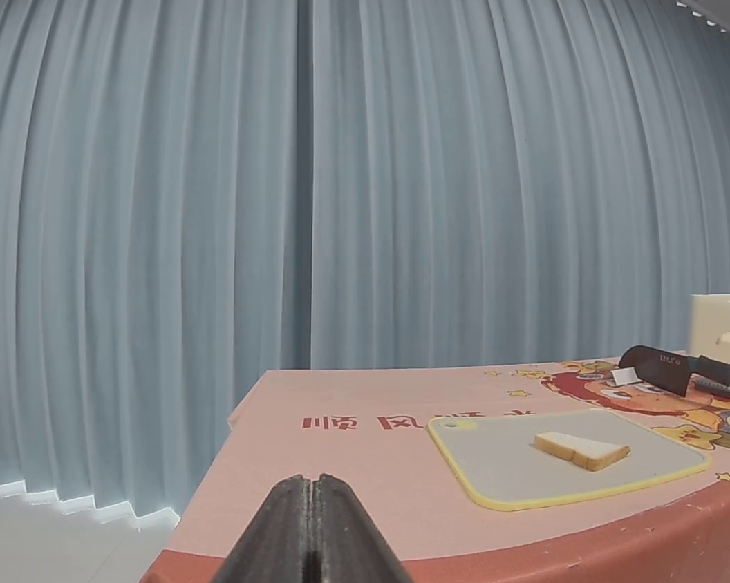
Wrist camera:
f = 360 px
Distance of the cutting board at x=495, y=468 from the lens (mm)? around 297 mm
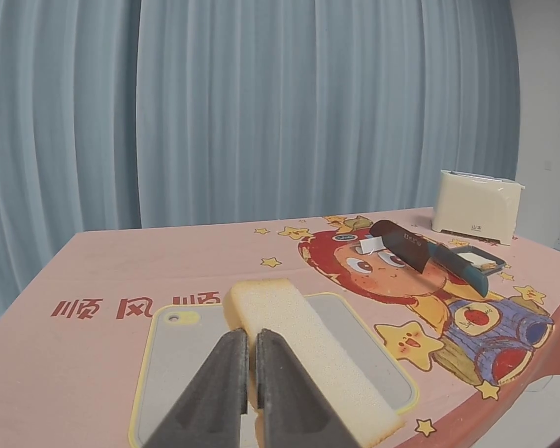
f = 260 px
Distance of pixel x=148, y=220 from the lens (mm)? around 1004 mm
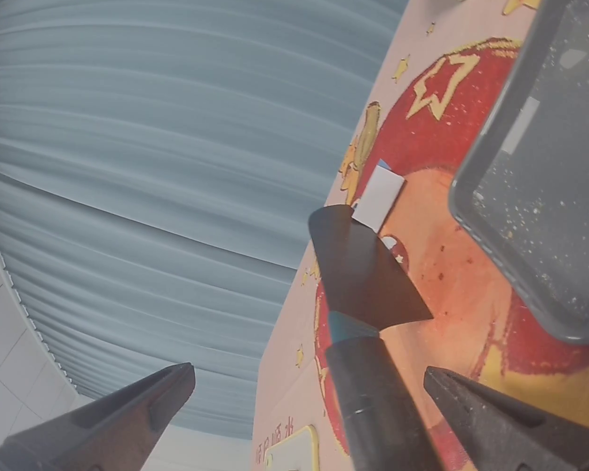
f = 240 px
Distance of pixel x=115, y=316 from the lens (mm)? around 1414 mm
